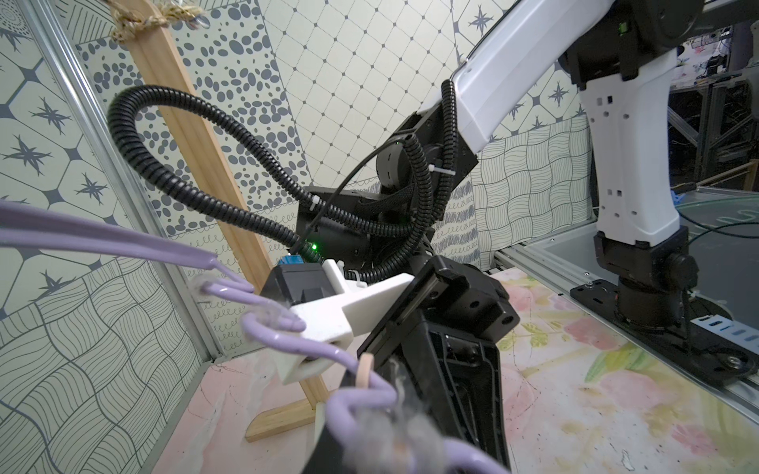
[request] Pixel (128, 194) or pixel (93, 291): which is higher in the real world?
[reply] Pixel (128, 194).
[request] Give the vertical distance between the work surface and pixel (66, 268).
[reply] 27.7 centimeters.
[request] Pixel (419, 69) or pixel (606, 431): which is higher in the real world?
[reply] Pixel (419, 69).
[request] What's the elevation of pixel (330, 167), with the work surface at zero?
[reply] 29.6 centimeters.
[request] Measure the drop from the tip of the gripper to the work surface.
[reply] 26.5 centimeters.
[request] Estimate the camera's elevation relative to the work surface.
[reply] 34.2 centimeters.
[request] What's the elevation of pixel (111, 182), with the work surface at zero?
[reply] 37.4 centimeters.
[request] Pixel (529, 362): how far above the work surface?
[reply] 0.0 centimeters.
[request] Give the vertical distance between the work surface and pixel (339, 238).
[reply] 27.5 centimeters.
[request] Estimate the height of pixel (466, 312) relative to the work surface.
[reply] 23.1 centimeters.
